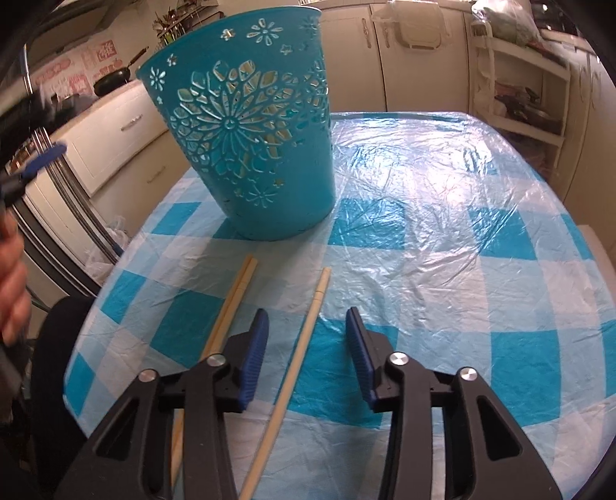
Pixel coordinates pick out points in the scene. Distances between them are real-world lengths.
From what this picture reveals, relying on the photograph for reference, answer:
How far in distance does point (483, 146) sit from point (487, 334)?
0.249 m

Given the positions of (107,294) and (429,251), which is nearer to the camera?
(429,251)

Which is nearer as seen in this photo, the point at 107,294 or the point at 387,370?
the point at 387,370

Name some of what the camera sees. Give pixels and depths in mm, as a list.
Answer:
- blue-and-white checked plastic cloth [443,231]: 152 mm

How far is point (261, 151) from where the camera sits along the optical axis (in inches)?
4.91

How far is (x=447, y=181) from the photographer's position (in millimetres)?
186

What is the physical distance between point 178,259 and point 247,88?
0.536ft

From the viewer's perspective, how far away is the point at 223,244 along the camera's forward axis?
7.74 inches

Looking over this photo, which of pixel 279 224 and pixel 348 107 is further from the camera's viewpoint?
pixel 348 107

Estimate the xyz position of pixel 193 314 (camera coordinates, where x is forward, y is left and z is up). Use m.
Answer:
(0.154, 0.083, -0.041)

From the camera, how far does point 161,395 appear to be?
6.0cm

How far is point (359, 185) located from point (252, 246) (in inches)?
4.35

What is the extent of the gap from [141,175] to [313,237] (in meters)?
1.196

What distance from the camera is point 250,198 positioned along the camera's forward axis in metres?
0.152

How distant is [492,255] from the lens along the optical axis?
127 mm

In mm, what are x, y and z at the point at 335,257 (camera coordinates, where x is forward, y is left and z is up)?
(160, -19, 0)

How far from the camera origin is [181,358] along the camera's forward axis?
131mm

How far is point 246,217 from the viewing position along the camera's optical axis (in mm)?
166
